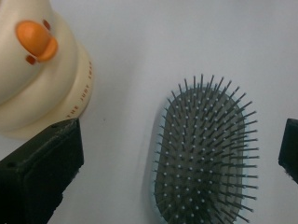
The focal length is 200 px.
1. Please report the distance between the lens and the duck cup seen at (17, 70). Round it.
4 in
2. From the camera, how far is the surface at (223, 121)? Round it.
6 in
3. How far into the scene is the surface at (90, 37), counting from the camera? Round it.
9 in
4. Okay, the surface at (51, 169) versus the surface at (198, 192): which one's closer to the camera?
the surface at (51, 169)
5. What is the depth value of the surface at (268, 97)? Round it.
7 in
6. Report the depth value at the surface at (95, 188). Round it.
7 in
7. 6 in: is the surface at (210, 11) farther than that from the camera?
yes
